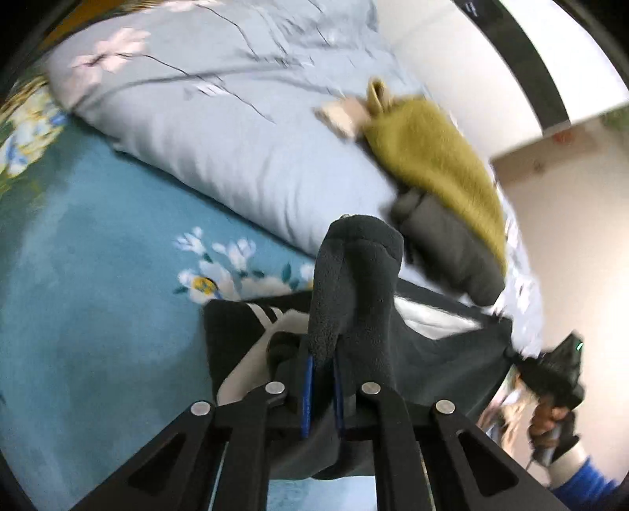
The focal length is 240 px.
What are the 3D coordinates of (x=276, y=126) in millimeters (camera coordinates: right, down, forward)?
(-53, -190, 265)

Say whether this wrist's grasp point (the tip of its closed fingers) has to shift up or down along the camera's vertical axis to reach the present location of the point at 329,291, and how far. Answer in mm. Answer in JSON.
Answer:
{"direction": "up", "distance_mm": 27}

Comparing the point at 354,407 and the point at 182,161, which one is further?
the point at 182,161

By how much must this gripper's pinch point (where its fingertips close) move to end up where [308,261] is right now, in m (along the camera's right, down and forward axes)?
(-0.012, -0.050, 0.160)

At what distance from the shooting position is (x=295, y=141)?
0.279m

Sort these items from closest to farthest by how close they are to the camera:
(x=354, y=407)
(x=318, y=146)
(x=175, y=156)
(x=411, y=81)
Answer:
(x=354, y=407), (x=175, y=156), (x=318, y=146), (x=411, y=81)

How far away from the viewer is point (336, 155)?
1.031ft

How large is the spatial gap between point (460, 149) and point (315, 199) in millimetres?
305

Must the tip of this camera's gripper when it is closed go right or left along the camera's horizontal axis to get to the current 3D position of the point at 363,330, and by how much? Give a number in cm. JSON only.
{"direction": "right", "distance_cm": 2.1}

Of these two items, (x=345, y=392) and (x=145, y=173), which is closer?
(x=345, y=392)

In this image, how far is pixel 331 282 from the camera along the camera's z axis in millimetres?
112

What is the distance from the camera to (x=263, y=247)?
0.875ft

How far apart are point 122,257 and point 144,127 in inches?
5.61

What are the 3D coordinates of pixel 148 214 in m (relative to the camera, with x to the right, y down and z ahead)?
(-0.176, -0.063, 0.199)

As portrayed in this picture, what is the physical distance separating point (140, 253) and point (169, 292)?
0.167ft

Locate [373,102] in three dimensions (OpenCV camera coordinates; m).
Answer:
(0.107, -0.335, 0.372)

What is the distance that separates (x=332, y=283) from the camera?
0.112m

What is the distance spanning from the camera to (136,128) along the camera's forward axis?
17.0 cm

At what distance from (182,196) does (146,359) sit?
172mm

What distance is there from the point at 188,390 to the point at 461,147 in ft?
1.766

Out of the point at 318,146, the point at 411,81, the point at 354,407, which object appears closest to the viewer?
the point at 354,407

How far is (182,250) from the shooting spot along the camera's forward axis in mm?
214

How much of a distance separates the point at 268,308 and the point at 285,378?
14.4 cm

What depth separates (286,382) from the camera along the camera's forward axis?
0.079 meters

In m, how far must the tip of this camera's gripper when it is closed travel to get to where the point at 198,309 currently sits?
0.141

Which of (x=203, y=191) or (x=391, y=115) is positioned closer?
(x=203, y=191)

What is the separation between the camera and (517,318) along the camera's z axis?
0.610 m
